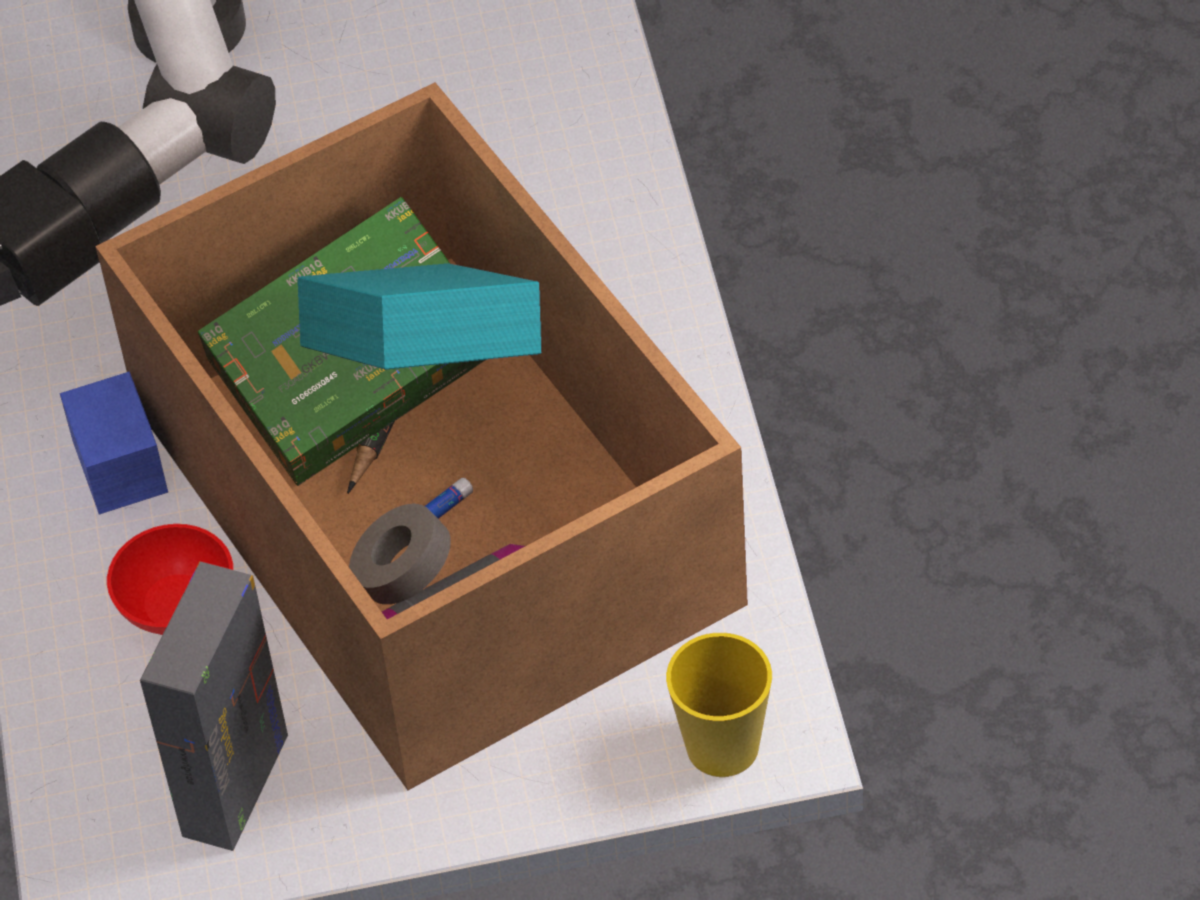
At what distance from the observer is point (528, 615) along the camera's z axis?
90.85 inches

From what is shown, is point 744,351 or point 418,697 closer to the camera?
point 418,697

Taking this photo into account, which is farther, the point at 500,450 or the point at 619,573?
the point at 500,450

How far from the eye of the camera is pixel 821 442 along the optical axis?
3.450 meters

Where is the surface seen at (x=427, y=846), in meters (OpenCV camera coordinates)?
(-0.109, 0.251, 2.344)

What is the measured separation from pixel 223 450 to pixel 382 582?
0.133 metres

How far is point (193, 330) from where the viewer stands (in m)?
2.539

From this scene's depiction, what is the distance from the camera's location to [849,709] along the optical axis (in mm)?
3266

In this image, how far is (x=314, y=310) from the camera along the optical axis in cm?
240.3

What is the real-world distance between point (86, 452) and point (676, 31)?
1434mm

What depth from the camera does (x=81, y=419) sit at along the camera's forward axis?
250.2 centimetres

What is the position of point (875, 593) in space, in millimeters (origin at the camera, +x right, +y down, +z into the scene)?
(248, 129, 3342)

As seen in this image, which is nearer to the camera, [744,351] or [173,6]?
[173,6]

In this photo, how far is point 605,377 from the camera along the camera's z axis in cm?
245.3

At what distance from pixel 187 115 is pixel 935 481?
1060 mm

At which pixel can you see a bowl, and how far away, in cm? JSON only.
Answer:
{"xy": [160, 571], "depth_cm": 247.9}

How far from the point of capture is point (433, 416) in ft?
8.375

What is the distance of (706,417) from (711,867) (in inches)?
36.59
